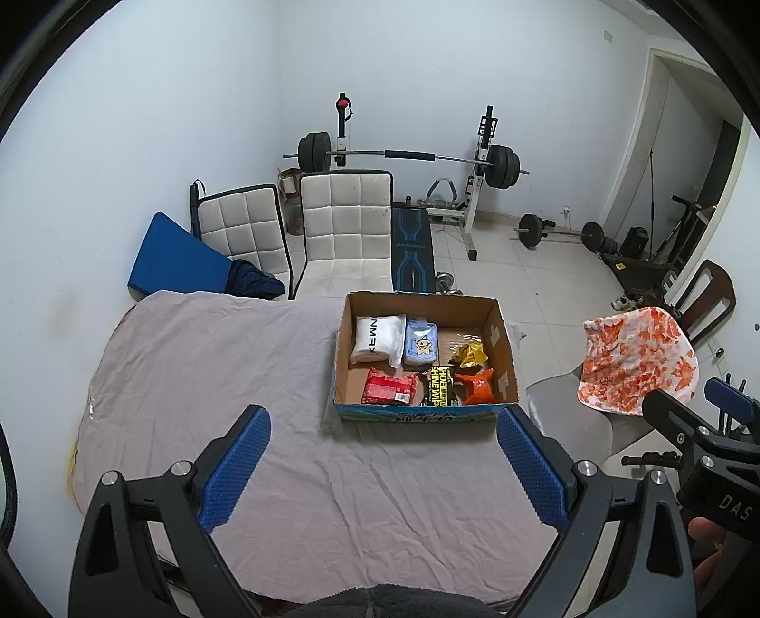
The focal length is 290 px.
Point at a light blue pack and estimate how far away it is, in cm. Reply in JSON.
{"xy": [419, 343], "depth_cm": 63.1}
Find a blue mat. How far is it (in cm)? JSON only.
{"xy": [176, 262], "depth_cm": 85.3}
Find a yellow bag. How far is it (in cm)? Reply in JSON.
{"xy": [469, 354], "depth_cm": 57.7}
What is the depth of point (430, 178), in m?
2.061
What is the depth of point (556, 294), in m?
1.837
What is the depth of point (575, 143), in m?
1.670
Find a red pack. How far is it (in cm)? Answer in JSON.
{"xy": [388, 388], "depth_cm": 56.2}
